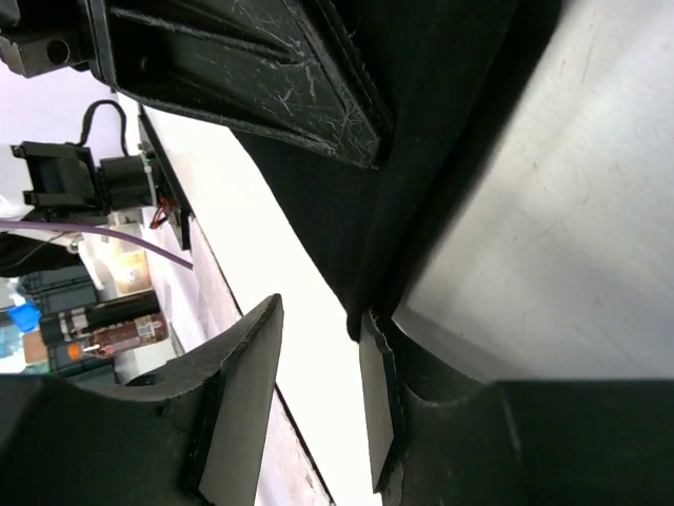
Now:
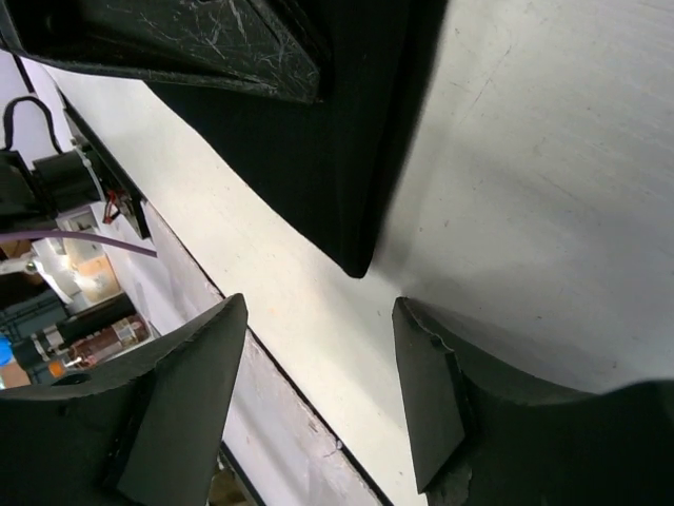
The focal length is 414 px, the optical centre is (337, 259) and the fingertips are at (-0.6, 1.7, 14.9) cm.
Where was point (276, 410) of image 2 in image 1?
[276, 455]
